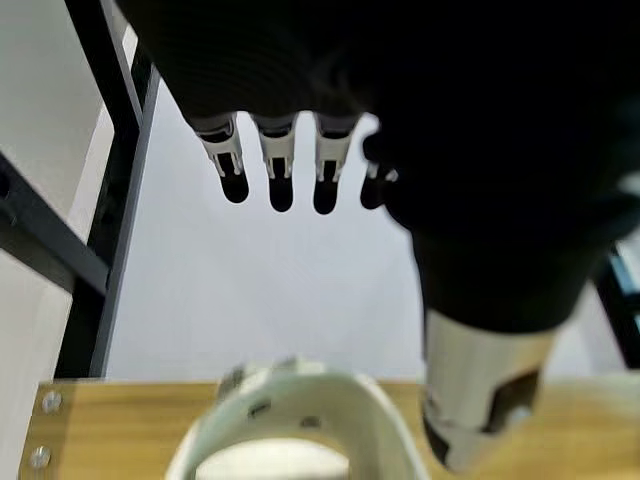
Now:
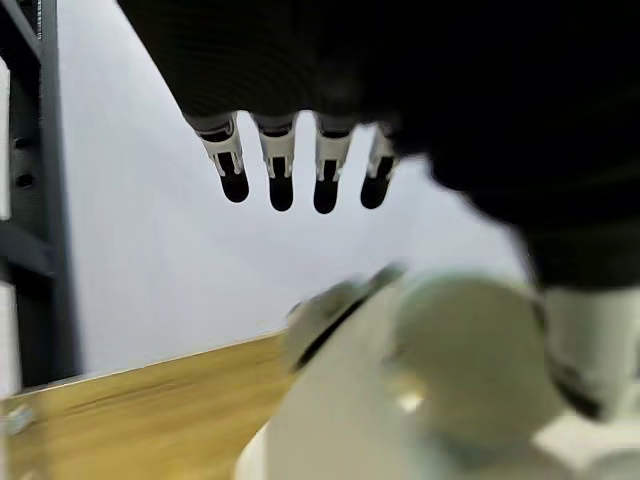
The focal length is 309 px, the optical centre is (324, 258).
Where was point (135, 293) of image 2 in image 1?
[162, 322]
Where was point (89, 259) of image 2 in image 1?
[135, 286]
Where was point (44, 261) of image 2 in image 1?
[104, 284]
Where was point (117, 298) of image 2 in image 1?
[147, 323]
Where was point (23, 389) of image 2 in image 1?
[63, 382]
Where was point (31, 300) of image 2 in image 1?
[88, 313]
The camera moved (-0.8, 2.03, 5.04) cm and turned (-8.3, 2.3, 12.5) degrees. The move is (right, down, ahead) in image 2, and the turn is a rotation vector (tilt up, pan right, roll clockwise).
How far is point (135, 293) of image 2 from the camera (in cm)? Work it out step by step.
Match in image 1: (162, 322)
Lens distortion: small
With the camera's turn undone = (162, 322) rotated by (8.3, -2.3, -12.5) degrees = (164, 312)
Shift in x = 164 − 135 = 29 px
Pixels from centre = 164 − 324 = -160 px
Depth = (focal length × move right − pixels from centre × move ahead) / shift = (309 × (-0.8) − (-160) × 5.04) / 29 = (-247.2 − (-806.4)) / 29 = 559.2 / 29 = 19.3 cm
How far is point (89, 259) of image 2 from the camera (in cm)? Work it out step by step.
Match in image 1: (135, 286)
Lens distortion: small
With the camera's turn undone = (135, 286) rotated by (8.3, -2.3, -12.5) degrees = (126, 284)
Shift in x = 126 − 89 = 37 px
Pixels from centre = 126 − 324 = -198 px
Depth = (focal length × move right − pixels from centre × move ahead) / shift = (309 × (-0.8) − (-198) × 5.04) / 37 = (-247.2 − (-997.92)) / 37 = 750.72 / 37 = 20.3 cm
